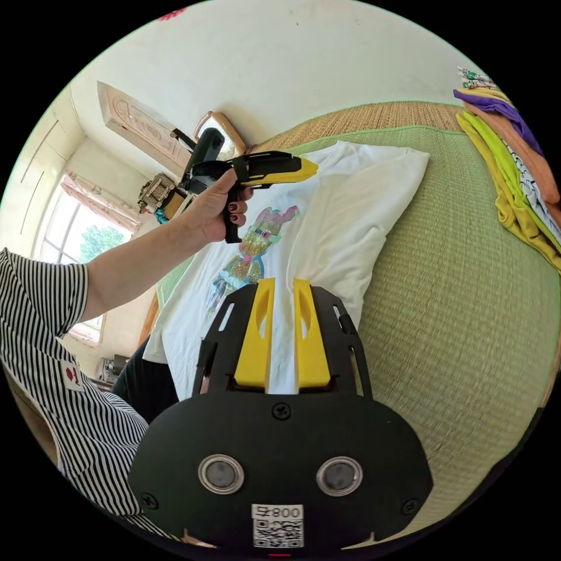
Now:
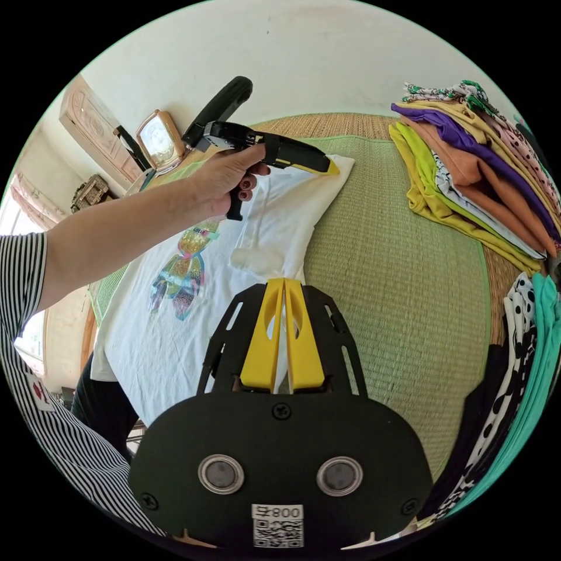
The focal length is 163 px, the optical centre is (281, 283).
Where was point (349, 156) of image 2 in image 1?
[424, 149]
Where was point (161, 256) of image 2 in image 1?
[223, 256]
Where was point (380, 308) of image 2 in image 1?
[458, 354]
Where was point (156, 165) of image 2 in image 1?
hidden
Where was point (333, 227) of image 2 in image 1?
[416, 239]
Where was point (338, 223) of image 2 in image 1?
[420, 234]
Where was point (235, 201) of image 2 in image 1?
moved
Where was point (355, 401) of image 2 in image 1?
on the gripper
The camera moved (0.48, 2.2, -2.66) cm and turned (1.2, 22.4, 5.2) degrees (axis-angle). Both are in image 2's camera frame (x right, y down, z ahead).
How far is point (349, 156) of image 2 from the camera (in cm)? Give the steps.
Same point in image 1: (424, 149)
Lens distortion: too large to triangulate
Estimated depth ≈ 24.8 cm
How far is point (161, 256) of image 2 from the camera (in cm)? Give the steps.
Same point in image 1: (223, 256)
Lens distortion: too large to triangulate
Estimated depth ≈ 30.8 cm
